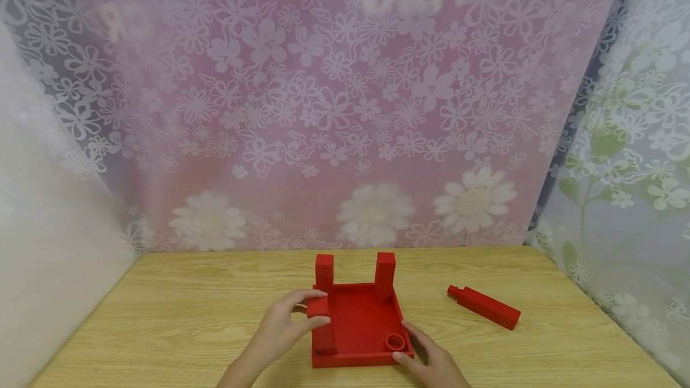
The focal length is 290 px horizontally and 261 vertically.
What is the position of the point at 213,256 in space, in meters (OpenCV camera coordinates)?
(-0.323, 0.171, 0.701)

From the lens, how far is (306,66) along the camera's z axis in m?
0.514

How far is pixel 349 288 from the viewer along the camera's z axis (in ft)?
1.858

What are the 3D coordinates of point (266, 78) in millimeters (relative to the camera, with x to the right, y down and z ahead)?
(-141, -232, 522)

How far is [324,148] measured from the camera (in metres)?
0.583

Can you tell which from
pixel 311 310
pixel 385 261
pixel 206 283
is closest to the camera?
pixel 311 310

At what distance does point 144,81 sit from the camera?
0.490 meters

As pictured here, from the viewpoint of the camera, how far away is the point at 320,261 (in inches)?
20.54

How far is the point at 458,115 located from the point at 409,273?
0.383 metres

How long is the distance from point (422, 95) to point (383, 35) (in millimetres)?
135

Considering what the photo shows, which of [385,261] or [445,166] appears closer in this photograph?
[385,261]

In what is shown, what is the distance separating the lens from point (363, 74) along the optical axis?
1.697ft

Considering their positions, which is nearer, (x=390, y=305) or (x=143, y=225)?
(x=390, y=305)

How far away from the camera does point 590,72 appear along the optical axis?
596 mm

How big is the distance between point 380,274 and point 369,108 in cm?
34.4

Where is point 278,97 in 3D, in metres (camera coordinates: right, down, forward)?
(-0.125, -0.201, 0.542)

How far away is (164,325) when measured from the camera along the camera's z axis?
0.528 metres

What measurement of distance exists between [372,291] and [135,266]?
555 mm

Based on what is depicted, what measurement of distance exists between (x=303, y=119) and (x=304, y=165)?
0.103 meters

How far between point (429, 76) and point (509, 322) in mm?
513

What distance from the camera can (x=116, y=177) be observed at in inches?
22.87

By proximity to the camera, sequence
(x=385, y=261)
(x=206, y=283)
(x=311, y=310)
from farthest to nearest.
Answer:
(x=206, y=283) → (x=385, y=261) → (x=311, y=310)
